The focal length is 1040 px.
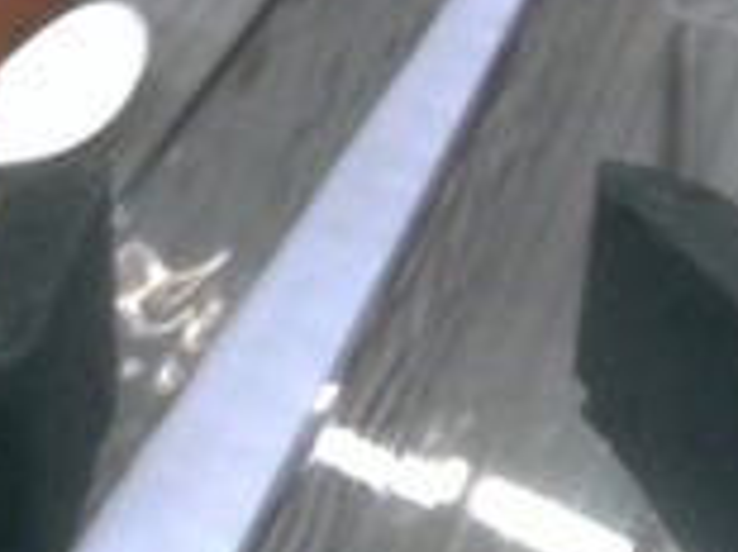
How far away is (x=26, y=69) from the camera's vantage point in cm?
27.8

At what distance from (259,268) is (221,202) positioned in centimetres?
4.0

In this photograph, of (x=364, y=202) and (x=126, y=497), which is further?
(x=364, y=202)

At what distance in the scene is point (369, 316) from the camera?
178 millimetres

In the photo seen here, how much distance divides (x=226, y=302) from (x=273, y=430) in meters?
0.033

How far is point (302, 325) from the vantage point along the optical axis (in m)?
0.261

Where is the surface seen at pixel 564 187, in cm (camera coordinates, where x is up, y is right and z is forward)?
(2.3, 4.9, 27.1)

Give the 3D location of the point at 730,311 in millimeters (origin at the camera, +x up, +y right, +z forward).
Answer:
(-2, 27, 81)

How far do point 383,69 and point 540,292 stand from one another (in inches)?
2.86

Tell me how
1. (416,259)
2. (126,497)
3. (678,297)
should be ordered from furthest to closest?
1. (126,497)
2. (416,259)
3. (678,297)

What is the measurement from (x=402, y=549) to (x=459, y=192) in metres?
0.081

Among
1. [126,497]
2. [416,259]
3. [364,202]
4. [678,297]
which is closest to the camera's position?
[678,297]

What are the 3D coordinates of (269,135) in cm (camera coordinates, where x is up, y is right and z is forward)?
(3.2, -2.3, 23.3)

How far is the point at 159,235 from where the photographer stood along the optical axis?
20.8cm

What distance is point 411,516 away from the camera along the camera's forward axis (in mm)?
236

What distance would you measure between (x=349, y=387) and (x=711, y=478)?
101mm

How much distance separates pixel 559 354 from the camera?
0.823ft

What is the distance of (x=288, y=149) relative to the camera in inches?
9.64

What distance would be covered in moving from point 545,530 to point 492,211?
0.231 feet

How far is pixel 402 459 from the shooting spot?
0.237 metres

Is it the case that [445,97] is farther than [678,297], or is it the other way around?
[445,97]

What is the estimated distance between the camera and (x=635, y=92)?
0.923 ft

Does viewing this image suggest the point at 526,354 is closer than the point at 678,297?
No
